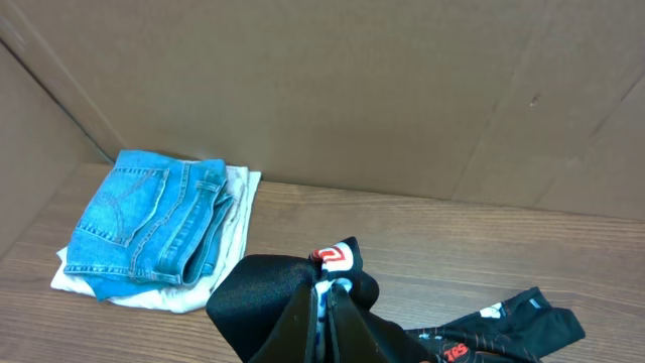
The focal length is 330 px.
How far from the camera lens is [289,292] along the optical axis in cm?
10.4

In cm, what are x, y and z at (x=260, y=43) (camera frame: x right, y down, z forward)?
(-8.2, -17.9, 42.2)

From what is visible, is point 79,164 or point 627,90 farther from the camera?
point 79,164

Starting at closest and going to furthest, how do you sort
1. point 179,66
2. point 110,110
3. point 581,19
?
point 581,19 → point 179,66 → point 110,110

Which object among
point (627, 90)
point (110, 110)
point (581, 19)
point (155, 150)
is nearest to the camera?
point (581, 19)

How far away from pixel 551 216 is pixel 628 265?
0.126m

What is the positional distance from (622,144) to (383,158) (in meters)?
0.332

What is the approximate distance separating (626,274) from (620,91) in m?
0.315

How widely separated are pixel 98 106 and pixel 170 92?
178 millimetres

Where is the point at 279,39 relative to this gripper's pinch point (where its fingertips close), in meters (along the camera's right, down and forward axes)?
(-0.055, -0.214, 0.318)

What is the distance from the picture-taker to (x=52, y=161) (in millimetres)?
645

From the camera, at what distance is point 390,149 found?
537 millimetres

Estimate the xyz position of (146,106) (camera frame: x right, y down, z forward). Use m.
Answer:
(-0.308, -0.132, 0.564)

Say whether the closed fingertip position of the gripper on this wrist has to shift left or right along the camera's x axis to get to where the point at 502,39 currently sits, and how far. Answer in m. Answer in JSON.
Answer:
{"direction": "right", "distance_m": 0.201}

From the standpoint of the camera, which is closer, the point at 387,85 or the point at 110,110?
the point at 387,85

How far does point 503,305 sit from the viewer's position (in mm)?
491

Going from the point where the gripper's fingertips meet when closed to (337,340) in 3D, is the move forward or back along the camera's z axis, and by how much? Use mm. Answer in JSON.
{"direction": "back", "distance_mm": 34}

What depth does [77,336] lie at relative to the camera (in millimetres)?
488

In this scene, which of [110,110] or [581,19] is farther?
[110,110]

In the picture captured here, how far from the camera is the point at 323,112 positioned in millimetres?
499

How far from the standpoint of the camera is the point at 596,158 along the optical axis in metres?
0.478

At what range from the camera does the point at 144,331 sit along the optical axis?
49.0 cm

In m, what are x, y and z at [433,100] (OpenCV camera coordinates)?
(0.149, -0.112, 0.445)

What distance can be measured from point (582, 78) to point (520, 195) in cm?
24.1

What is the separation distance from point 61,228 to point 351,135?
1.854 ft

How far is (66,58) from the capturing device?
1.673ft

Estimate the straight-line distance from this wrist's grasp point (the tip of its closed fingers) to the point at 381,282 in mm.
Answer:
460
